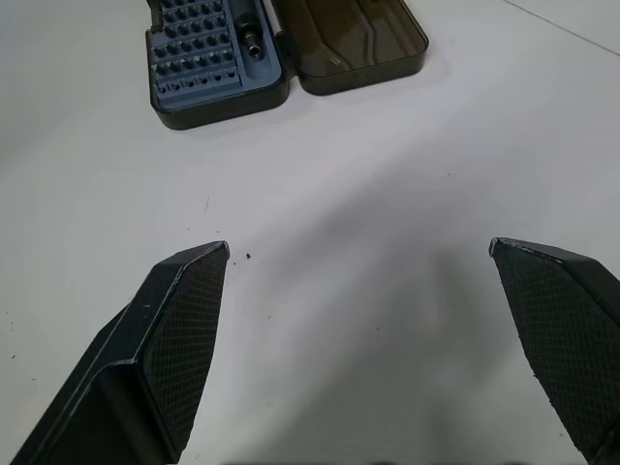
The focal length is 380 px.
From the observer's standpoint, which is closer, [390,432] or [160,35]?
[390,432]

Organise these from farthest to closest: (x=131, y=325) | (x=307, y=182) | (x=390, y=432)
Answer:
(x=307, y=182)
(x=390, y=432)
(x=131, y=325)

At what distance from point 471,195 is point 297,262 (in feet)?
0.279

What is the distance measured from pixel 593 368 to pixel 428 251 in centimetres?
9.9

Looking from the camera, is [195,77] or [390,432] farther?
[195,77]

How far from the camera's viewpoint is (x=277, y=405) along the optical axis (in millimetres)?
138

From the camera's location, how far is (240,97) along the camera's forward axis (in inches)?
7.82

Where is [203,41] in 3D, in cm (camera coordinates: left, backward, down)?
(5.6, -21.0, -10.6)

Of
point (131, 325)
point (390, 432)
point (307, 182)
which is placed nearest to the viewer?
point (131, 325)

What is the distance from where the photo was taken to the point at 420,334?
0.147 m

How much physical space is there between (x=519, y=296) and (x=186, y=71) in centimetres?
18.9

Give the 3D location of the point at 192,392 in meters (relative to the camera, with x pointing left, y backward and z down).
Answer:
(0.022, -0.075, 0.032)

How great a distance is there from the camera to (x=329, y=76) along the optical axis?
20.3 cm

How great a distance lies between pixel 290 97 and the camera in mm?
214

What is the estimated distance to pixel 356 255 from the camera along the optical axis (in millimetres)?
165

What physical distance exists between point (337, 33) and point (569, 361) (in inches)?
7.96

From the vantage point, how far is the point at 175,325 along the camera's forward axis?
0.223 ft

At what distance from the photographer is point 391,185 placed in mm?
181

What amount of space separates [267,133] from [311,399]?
5.21 inches

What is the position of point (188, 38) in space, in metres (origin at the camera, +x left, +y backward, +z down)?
(0.065, -0.211, -0.108)

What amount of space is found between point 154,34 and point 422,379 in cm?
22.4

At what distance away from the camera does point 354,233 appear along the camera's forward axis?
171 millimetres

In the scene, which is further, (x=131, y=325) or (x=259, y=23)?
(x=259, y=23)
